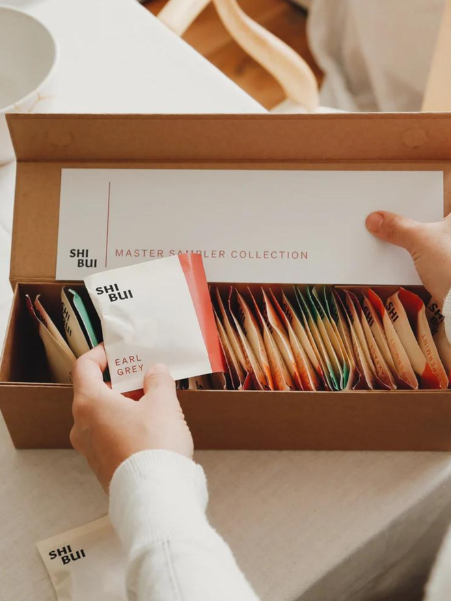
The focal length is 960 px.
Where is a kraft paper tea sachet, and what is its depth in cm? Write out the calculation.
Pixel: (157, 320)
Edges: (113, 270), (203, 373)
Size in pixels = √((203 - 113)² + (373 - 270)²) = 137 px
Real size ≈ 9.5 cm
Depth = focal length · real size / size in pixels = 960 · 9.5 / 137 = 66.6 cm
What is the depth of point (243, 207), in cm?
71.6
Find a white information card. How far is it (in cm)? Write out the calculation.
Pixel: (244, 223)
Edges: (61, 220), (439, 218)
Size in pixels = √((439 - 61)² + (220 - 218)²) = 378 px
Real size ≈ 28.2 cm
Depth = focal length · real size / size in pixels = 960 · 28.2 / 378 = 71.6 cm
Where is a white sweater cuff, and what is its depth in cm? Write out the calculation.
Pixel: (157, 498)
Edges: (110, 518), (204, 477)
Size in pixels = √((204 - 110)² + (518 - 477)²) = 103 px
Real size ≈ 6.1 cm
Depth = focal length · real size / size in pixels = 960 · 6.1 / 103 = 56.9 cm
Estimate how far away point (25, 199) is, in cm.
70.5
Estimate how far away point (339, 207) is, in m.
0.719
